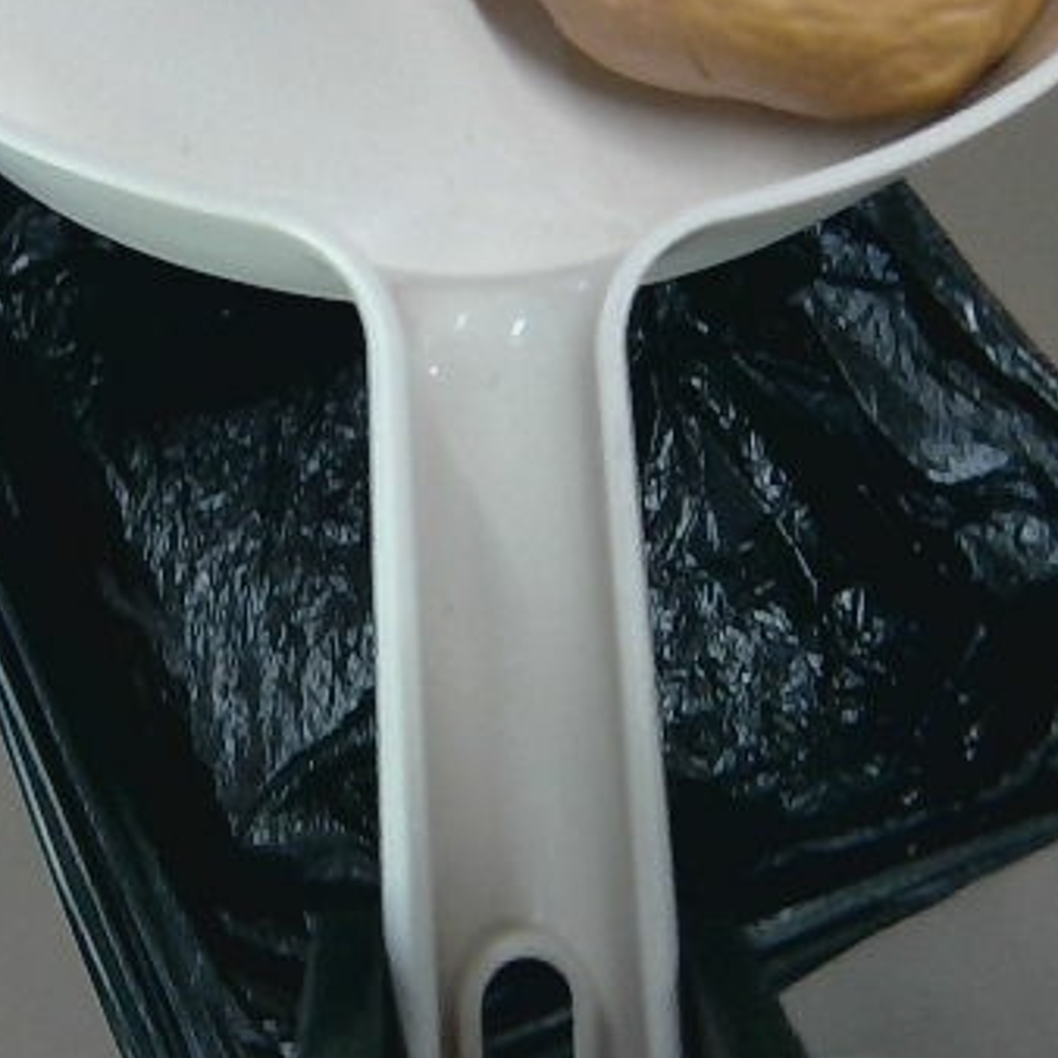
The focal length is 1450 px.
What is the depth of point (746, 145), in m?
0.23
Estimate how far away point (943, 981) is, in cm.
37.6
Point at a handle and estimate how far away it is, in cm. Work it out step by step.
Position in the image: (518, 727)
Edge pixels: (380, 769), (658, 751)
Apparent size = sqrt((658 - 380)**2 + (769 - 751)**2) = 279 px
Real size ~ 2.8 cm
Depth = focal length * real size / apparent size = 1450 * 2.8 / 279 = 14.6 cm
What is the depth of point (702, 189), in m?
0.23
